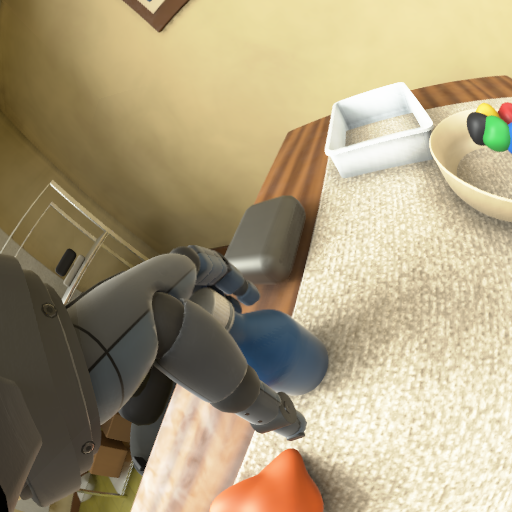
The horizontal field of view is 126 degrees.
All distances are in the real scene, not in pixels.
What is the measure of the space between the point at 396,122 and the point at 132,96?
109.3 cm

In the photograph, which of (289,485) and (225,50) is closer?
(289,485)

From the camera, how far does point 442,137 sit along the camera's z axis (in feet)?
0.589

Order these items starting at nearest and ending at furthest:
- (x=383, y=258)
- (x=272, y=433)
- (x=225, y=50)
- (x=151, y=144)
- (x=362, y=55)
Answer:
(x=272, y=433), (x=383, y=258), (x=362, y=55), (x=225, y=50), (x=151, y=144)

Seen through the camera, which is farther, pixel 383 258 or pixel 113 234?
pixel 113 234

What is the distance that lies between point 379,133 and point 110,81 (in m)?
1.176

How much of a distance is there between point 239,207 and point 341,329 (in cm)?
117.6

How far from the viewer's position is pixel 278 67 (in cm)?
58.7

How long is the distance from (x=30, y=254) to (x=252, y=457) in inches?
82.09

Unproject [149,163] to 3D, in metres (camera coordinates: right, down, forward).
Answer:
(-0.622, -0.540, 1.184)

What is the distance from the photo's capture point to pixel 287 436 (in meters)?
0.092

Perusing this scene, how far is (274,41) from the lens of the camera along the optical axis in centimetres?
50.8

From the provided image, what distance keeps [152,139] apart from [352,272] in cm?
119.9

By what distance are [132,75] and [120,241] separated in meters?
0.885

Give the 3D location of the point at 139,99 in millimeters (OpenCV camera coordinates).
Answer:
(-541, -726, 811)

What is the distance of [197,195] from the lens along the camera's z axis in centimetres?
131.6

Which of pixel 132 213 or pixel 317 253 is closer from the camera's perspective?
pixel 317 253

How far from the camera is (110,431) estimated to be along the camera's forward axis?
40.03 inches

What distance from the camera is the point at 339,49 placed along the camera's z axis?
18.52 inches

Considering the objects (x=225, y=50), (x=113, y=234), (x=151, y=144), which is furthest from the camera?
(x=113, y=234)

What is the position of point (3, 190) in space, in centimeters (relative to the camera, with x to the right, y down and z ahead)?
(-219.5, -56.9, 108.7)

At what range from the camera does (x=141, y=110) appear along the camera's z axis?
0.866m

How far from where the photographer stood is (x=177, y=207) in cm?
148.8
